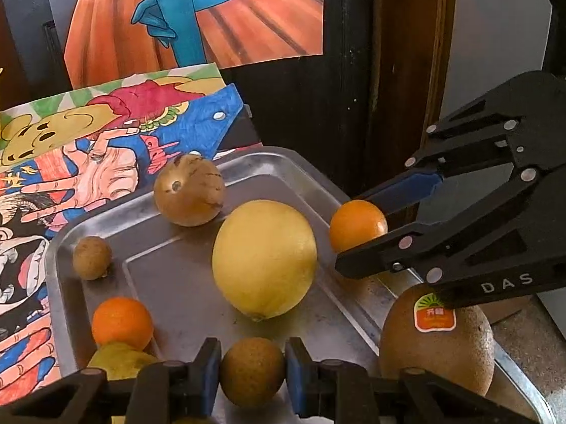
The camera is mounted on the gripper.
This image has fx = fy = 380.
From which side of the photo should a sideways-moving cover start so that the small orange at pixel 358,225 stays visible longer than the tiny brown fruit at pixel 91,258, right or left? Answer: left
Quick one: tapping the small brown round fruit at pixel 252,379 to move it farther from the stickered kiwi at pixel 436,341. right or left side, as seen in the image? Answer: right
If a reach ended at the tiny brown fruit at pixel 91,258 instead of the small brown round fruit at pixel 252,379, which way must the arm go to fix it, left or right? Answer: right
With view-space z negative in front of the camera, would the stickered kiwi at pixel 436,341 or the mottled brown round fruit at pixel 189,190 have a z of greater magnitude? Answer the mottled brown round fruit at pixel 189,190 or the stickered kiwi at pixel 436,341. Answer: the mottled brown round fruit
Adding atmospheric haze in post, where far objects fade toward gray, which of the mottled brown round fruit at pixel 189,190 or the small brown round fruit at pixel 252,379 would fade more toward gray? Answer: the mottled brown round fruit
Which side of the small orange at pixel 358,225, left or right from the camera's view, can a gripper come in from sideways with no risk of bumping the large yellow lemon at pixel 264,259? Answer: right
